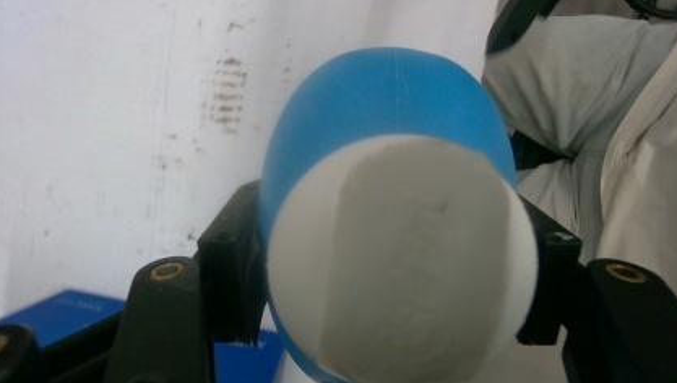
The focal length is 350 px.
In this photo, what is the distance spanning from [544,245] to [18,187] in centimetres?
47.5

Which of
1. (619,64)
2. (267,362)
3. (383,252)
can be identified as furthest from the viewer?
(619,64)

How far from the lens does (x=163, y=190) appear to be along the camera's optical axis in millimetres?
357

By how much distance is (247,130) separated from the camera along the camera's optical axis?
0.35m

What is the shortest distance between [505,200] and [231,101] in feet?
1.06

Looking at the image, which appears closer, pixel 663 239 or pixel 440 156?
pixel 440 156

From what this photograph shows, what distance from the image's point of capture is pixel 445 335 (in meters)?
0.06

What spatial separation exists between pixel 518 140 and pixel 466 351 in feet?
1.88

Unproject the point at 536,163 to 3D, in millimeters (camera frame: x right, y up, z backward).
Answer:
(318, 46, -564)

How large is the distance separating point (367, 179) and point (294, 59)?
30.5cm

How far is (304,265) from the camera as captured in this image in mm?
65

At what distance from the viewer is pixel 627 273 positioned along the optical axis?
70 mm

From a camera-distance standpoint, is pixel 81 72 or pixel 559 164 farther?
pixel 559 164

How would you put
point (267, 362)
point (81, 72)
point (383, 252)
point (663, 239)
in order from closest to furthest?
point (383, 252) → point (267, 362) → point (81, 72) → point (663, 239)

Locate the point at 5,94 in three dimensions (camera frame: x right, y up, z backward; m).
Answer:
(-0.334, 0.097, -0.352)

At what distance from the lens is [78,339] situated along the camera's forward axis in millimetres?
64

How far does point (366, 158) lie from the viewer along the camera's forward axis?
0.06 m

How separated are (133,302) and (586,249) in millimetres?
529

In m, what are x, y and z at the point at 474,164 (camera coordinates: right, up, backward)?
(0.025, 0.005, -0.063)

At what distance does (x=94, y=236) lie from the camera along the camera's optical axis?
36.6 centimetres

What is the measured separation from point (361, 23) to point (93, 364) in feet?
1.10

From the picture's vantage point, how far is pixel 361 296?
0.06m

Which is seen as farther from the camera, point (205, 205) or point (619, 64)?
point (619, 64)
